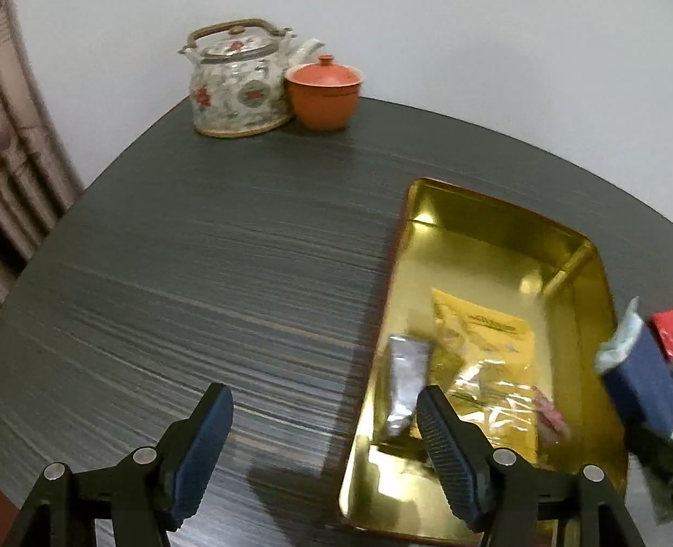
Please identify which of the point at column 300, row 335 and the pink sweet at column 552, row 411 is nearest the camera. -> Pretty sure it's the pink sweet at column 552, row 411.
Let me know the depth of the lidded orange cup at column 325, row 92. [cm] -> Its depth is about 31.3 cm.
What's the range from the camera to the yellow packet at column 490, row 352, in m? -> I'd say 0.156 m.
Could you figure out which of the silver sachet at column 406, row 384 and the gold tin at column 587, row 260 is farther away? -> It's the gold tin.
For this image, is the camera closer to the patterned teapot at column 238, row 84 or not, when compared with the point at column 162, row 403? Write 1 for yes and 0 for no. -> 0
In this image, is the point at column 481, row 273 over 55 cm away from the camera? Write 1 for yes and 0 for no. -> 0
